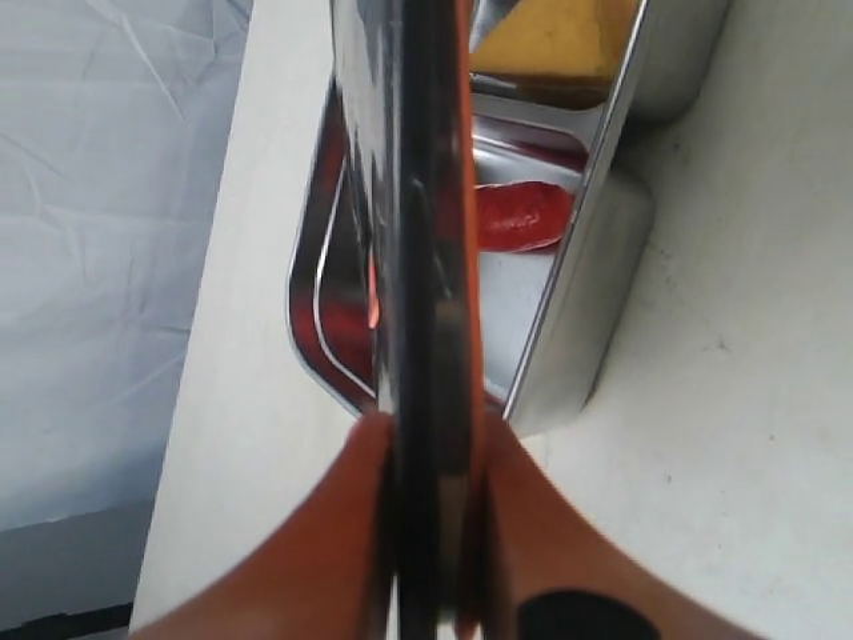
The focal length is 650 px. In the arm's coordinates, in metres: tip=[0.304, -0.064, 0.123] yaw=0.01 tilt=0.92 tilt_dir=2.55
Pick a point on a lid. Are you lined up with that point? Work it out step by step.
Lid: pixel (427, 200)
Going straight down, the gripper lands at: (742, 421)
Offset right in the picture ≈ 0.035 m (as if seen from straight overhead; perspective puts the point's pixel left of the landing spot)
Offset up in the picture ≈ 0.038 m
Picture right, in the arm's axes = (cos(yaw), sin(yaw)) = (cos(0.01), sin(0.01)) = (1.000, 0.010)
Picture up, in the arm's axes = (-sin(yaw), cos(yaw)) = (-0.010, 1.000)
Move = offset right × picture right + offset up × picture up = 0.035 × (1.000, 0.010) + 0.038 × (-0.010, 1.000) = (0.035, 0.038) m
New position = tip + move = (0.304, -0.064) + (0.035, 0.038) = (0.339, -0.026) m
Length of the move = √(0.035² + 0.038²) = 0.052 m
Lined up (within 0.02 m)? 0.052 ≥ 0.02, so no
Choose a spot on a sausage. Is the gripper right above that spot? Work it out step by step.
Sausage: pixel (523, 218)
Going straight down, the gripper lands at: (742, 421)
Offset right in the picture ≈ -0.069 m
Offset up in the picture ≈ 0.075 m
Picture right, in the arm's axes = (cos(yaw), sin(yaw)) = (cos(0.01), sin(0.01)) = (1.000, 0.010)
Picture up, in the arm's axes = (-sin(yaw), cos(yaw)) = (-0.010, 1.000)
Move = offset right × picture right + offset up × picture up = -0.069 × (1.000, 0.010) + 0.075 × (-0.010, 1.000) = (-0.070, 0.074) m
New position = tip + move = (0.304, -0.064) + (-0.070, 0.074) = (0.234, 0.010) m
Length of the move = √((-0.070)² + 0.074²) = 0.102 m
Lined up (within 0.02 m)? 0.102 ≥ 0.02, so no
